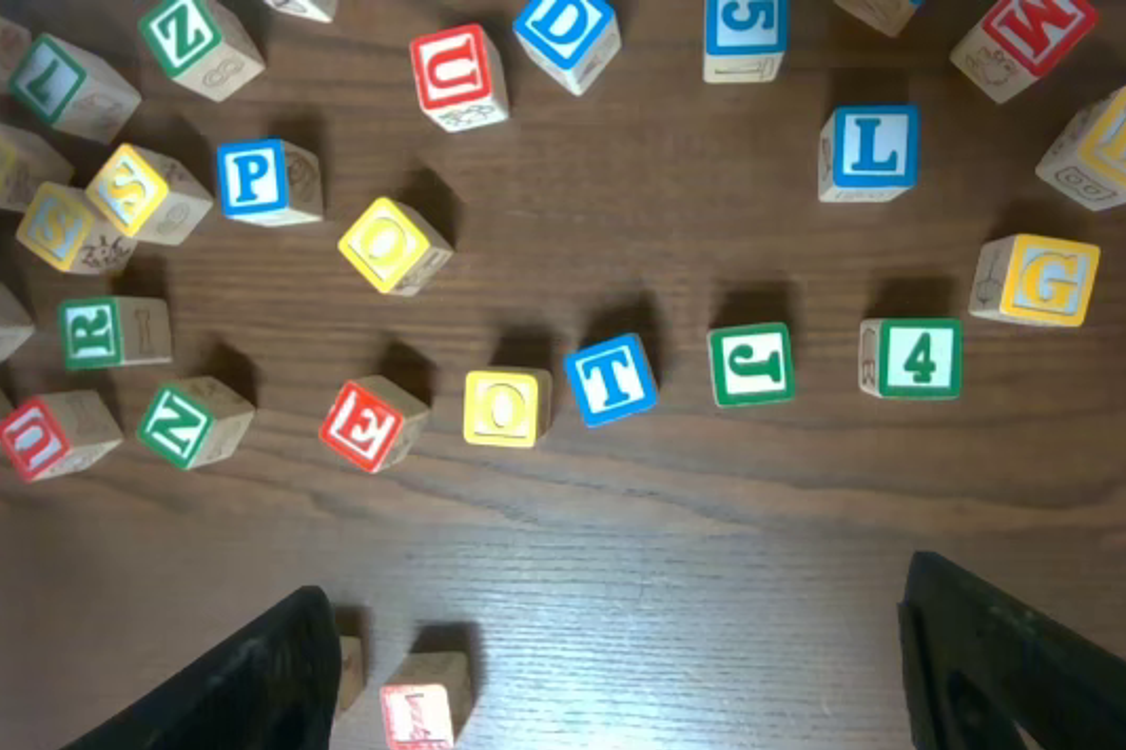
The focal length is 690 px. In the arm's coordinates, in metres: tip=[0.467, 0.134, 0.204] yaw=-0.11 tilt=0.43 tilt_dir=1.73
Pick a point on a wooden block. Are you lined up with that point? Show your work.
Wooden block: at (60, 432)
Spot straight below the gripper: (658, 447)
Offset right in the picture ≈ -0.267 m
Offset up in the picture ≈ 0.005 m
Picture right, in the arm's axes = (cos(yaw), sin(yaw)) = (cos(-0.11), sin(-0.11)) = (0.994, -0.110)
Picture up, in the arm's axes = (-sin(yaw), cos(yaw)) = (0.110, 0.994)
Move = offset right × picture right + offset up × picture up = -0.267 × (0.994, -0.110) + 0.005 × (0.110, 0.994) = (-0.265, 0.034) m
Target = tip + move = (0.467, 0.134) + (-0.265, 0.034) = (0.202, 0.168) m
Length of the move = √((-0.265)² + 0.034²) = 0.267 m
Lined up (within 0.02 m)? 0.267 ≥ 0.02, so no
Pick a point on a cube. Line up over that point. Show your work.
Cube: at (907, 346)
Spot straight below the gripper: (658, 447)
Offset right in the picture ≈ 0.096 m
Offset up in the picture ≈ 0.043 m
Picture right, in the arm's axes = (cos(yaw), sin(yaw)) = (cos(-0.11), sin(-0.11)) = (0.994, -0.110)
Picture up, in the arm's axes = (-sin(yaw), cos(yaw)) = (0.110, 0.994)
Move = offset right × picture right + offset up × picture up = 0.096 × (0.994, -0.110) + 0.043 × (0.110, 0.994) = (0.100, 0.032) m
Target = tip + move = (0.467, 0.134) + (0.100, 0.032) = (0.567, 0.166) m
Length of the move = √(0.100² + 0.032²) = 0.105 m
Lined up to begin with (within 0.02 m)? 0.105 ≥ 0.02, so no
